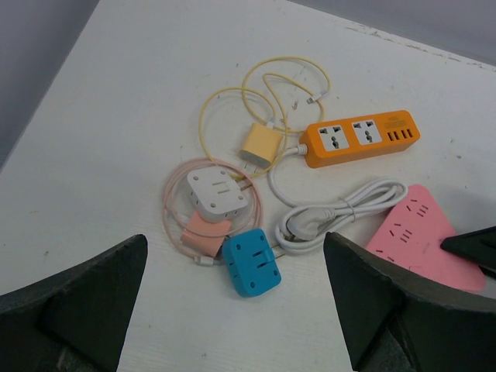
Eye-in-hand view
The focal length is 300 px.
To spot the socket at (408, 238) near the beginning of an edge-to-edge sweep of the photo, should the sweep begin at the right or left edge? Right.
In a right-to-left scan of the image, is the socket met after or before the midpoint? Before.
